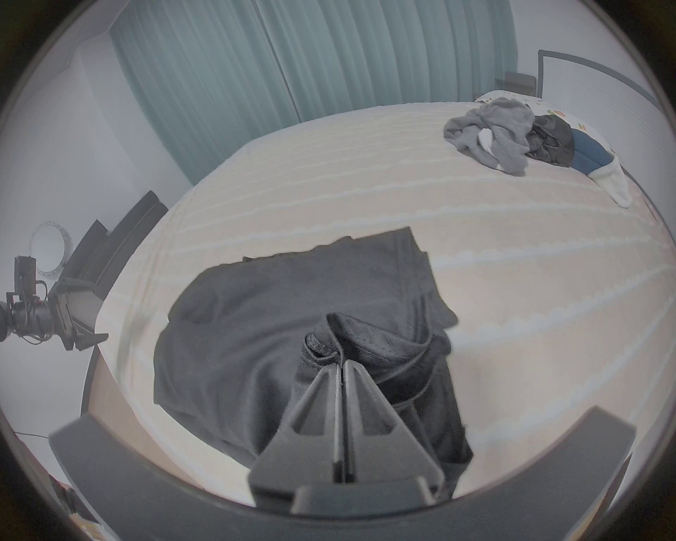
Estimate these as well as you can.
Need the farther of the point at [298, 196] and the point at [497, 227] from the camera.
The farther one is the point at [298, 196].
Estimate the true distance between the point at [169, 257] and the point at [178, 234].
My estimate is 10.0 cm.
Compute the depth of the point at [178, 234] in camera coordinates.
It's 39.5 cm away.
